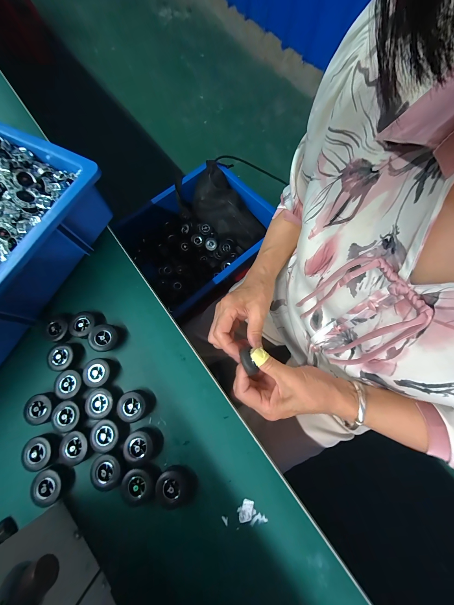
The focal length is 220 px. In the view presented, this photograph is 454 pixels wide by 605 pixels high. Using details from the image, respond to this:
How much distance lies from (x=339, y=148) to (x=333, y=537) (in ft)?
5.346

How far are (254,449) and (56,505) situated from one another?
23.4 centimetres

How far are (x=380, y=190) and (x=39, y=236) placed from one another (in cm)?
36.4

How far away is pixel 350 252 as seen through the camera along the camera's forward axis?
0.236 meters

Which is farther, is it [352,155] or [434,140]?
[352,155]

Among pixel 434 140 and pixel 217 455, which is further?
pixel 217 455

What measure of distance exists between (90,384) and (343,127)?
40.4 cm

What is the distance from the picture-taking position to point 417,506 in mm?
1187

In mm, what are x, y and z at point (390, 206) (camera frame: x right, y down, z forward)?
(139, -82, 190)

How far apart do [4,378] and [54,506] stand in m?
0.182

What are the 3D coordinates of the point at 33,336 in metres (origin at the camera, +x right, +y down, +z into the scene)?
(-0.273, 0.048, 0.315)

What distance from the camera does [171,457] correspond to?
0.275 metres

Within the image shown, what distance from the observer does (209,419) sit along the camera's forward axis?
0.289 metres

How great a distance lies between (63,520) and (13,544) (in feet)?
0.148

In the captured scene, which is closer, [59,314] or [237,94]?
[59,314]

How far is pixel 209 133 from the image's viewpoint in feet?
4.855

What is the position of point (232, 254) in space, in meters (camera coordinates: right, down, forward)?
(0.016, -0.136, 0.632)

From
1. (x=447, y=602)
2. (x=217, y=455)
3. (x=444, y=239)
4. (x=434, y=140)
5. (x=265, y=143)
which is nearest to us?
(x=434, y=140)

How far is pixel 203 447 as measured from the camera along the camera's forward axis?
28.0 cm

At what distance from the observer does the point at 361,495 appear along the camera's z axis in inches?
50.78

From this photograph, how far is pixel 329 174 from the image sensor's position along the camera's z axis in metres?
0.245

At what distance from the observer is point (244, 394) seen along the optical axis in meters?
0.289

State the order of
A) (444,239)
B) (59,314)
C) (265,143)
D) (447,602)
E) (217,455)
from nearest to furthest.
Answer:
(444,239)
(217,455)
(59,314)
(447,602)
(265,143)
